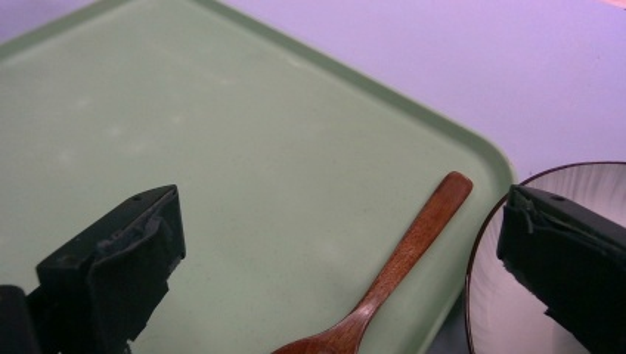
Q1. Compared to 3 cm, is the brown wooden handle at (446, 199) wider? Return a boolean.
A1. false

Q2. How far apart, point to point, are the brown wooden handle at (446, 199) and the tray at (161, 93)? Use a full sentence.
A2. As the crow flies, the brown wooden handle at (446, 199) to the tray at (161, 93) is 21.3 cm.

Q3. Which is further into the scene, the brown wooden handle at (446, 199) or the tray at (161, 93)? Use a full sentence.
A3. Between the tray at (161, 93) and the brown wooden handle at (446, 199), the one that lies farther from the camera is the tray.

